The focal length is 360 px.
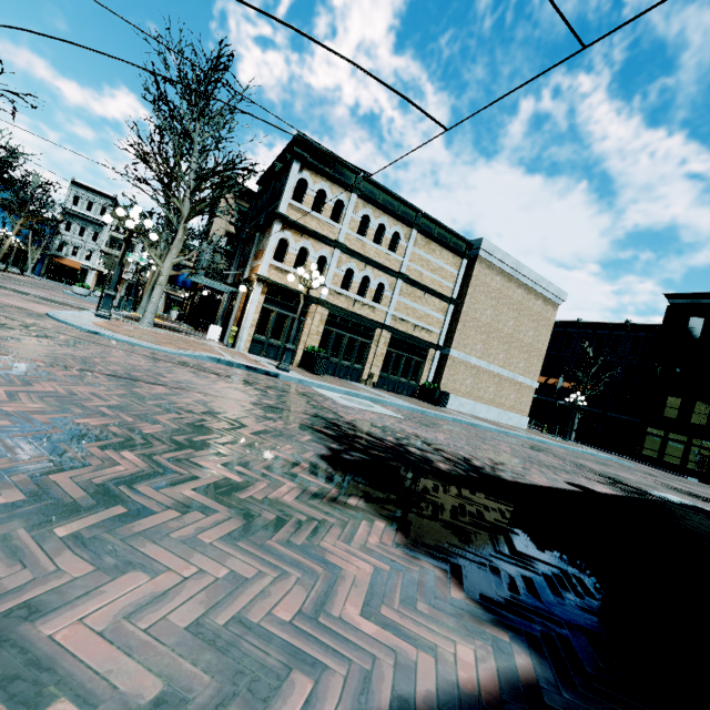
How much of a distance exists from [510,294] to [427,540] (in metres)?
23.9

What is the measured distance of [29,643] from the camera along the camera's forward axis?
39.4 inches

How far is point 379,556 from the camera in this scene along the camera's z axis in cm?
204

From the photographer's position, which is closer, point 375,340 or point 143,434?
point 143,434

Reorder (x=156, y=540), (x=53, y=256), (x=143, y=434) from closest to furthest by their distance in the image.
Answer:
(x=156, y=540)
(x=143, y=434)
(x=53, y=256)

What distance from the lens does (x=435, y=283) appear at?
66.4ft

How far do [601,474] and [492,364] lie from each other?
1306 centimetres

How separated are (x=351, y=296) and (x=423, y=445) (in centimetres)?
1241

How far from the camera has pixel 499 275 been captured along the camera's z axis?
22.8 meters

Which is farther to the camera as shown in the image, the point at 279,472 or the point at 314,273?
the point at 314,273

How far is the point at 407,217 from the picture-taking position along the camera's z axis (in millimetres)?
18562

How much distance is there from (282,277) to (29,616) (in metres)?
15.6

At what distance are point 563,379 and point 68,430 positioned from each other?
47.3 m

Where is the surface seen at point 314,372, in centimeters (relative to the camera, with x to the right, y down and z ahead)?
(-170, 72, 1488)

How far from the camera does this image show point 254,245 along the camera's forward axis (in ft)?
58.9

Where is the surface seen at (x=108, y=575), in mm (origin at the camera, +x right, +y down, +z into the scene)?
(-920, 821, 1323)

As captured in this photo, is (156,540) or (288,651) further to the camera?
(156,540)

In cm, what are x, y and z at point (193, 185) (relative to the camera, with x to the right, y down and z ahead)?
(-607, -637, 1336)

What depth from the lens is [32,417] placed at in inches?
99.5

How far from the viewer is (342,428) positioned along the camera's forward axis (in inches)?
218

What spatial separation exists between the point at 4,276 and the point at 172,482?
29.2 meters

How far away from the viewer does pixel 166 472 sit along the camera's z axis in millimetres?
2299

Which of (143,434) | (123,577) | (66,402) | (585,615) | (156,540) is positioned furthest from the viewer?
(66,402)
